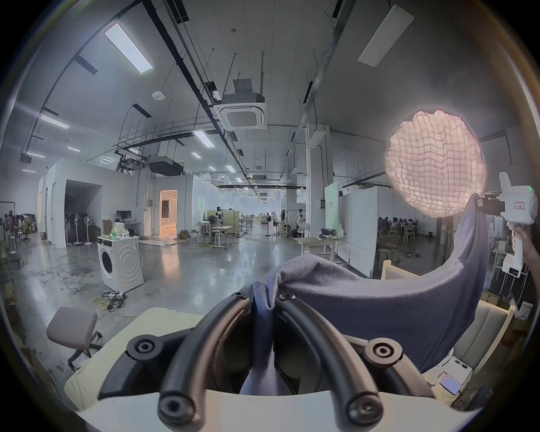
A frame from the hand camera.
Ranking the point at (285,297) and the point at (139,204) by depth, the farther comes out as the point at (139,204).
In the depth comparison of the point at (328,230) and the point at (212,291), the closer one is the point at (212,291).
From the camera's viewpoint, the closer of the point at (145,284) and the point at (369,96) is the point at (145,284).
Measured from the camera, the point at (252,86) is 12.3 feet away.
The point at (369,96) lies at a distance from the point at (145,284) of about 24.1 feet.
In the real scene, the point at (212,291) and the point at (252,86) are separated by 17.7 feet, point to point.
